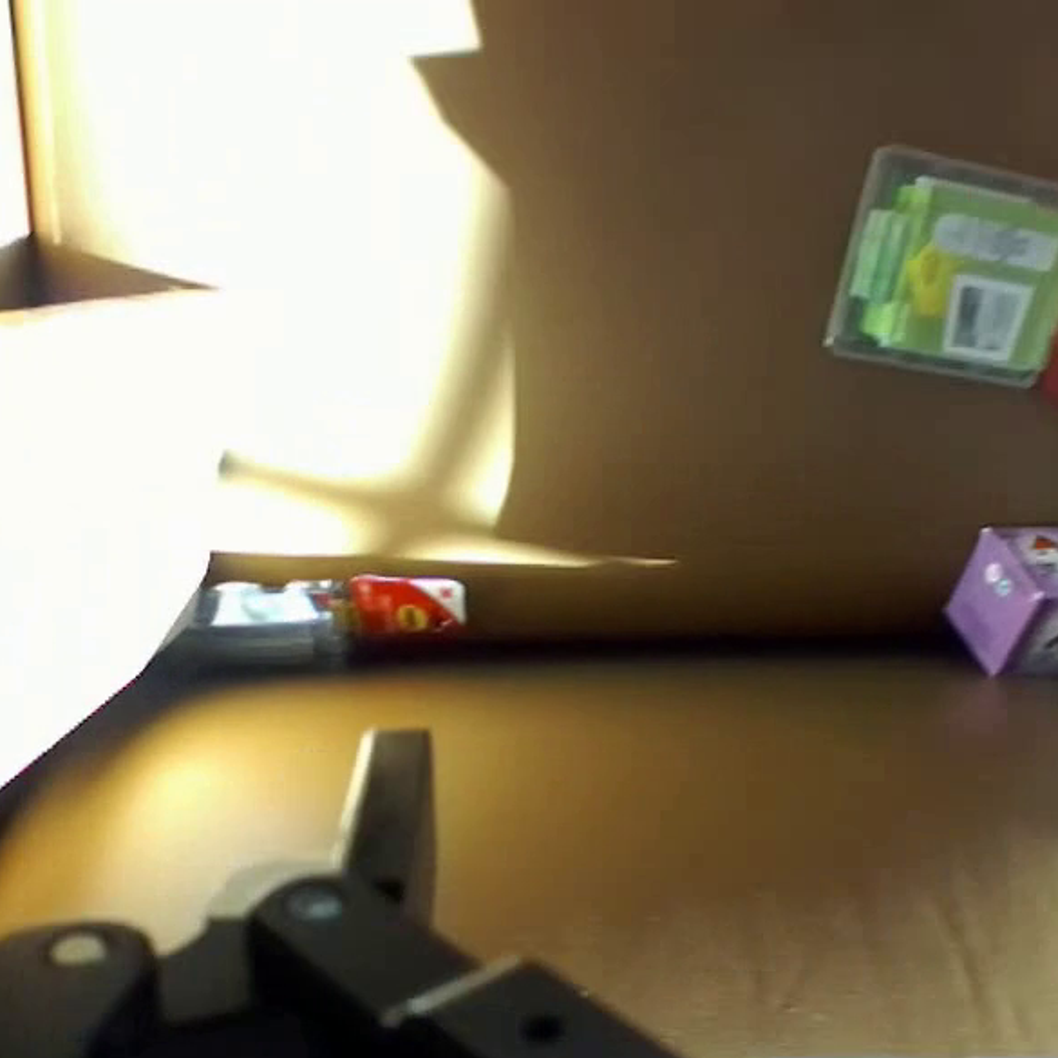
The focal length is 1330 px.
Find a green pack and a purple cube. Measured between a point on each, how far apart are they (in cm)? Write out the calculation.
Green pack: pixel (955, 270), depth ~ 66.1 cm
Purple cube: pixel (1037, 604), depth ~ 70.3 cm
Gap in the image plane ~ 17.4 cm
Depth gap = 70.3 - 66.1 = 4.2 cm
Straight-line distance = sqrt(gap in the image plane**2 + depth gap**2) = sqrt(17.4**2 + 4.2**2) = 17.9 cm
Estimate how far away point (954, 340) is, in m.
0.675
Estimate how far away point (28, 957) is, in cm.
10.6
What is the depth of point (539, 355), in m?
0.648
